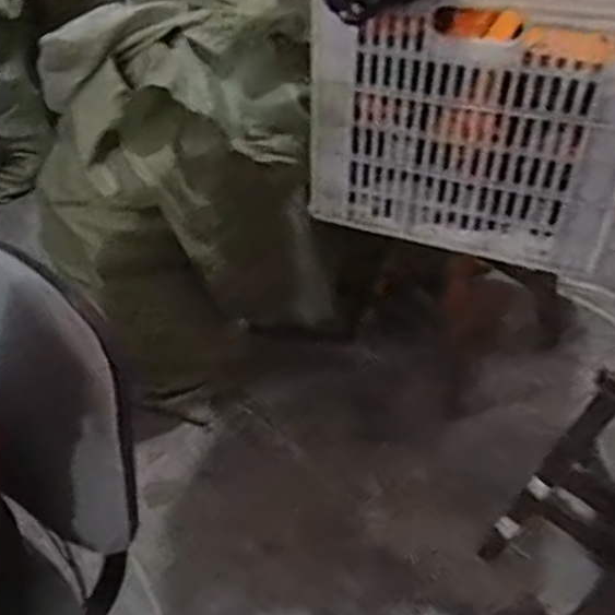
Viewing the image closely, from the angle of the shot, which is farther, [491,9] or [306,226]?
[306,226]

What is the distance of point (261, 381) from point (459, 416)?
0.395m

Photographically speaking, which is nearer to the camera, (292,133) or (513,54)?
(513,54)

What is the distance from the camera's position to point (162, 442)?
1426 millimetres

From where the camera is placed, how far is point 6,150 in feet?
6.302

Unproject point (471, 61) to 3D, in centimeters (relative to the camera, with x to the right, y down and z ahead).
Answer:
(19.5, -30.0, 91.4)

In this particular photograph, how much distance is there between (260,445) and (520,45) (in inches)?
34.05

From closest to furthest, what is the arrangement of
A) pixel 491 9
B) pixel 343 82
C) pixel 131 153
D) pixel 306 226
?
pixel 491 9, pixel 343 82, pixel 131 153, pixel 306 226

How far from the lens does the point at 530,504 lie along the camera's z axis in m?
1.142

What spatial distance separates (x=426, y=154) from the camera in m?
1.014

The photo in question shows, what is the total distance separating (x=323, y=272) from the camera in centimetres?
137.3

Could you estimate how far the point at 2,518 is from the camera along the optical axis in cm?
70.8

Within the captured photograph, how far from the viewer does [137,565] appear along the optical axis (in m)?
1.194

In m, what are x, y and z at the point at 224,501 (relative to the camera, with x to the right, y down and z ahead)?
(-0.168, 0.386, 1.428)

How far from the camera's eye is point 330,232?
1.328m

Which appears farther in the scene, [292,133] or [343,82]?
[292,133]

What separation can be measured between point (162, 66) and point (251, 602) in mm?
902

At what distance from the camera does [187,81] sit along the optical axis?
1.173 metres

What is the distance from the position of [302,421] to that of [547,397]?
44.9cm

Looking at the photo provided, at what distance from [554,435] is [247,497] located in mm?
585

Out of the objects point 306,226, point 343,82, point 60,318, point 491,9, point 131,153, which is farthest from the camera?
point 306,226

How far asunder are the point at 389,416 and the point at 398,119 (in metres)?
0.654

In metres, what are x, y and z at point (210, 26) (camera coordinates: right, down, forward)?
(-0.167, -0.478, 1.208)
